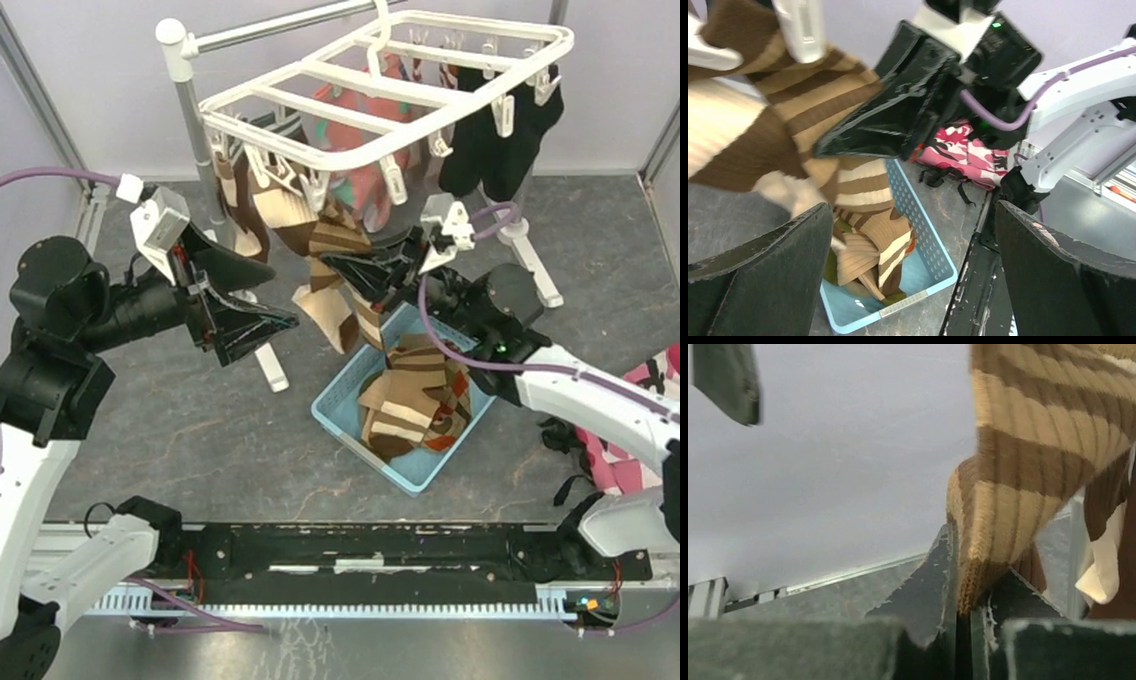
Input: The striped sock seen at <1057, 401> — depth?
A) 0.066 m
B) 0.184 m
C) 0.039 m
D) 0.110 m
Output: D) 0.110 m
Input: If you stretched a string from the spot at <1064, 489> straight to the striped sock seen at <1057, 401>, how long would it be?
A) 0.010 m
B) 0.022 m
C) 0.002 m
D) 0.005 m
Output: B) 0.022 m
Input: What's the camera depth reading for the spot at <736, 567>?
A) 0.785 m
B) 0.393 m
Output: A) 0.785 m
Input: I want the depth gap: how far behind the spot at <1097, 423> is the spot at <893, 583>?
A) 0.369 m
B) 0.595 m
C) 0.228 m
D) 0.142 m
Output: B) 0.595 m
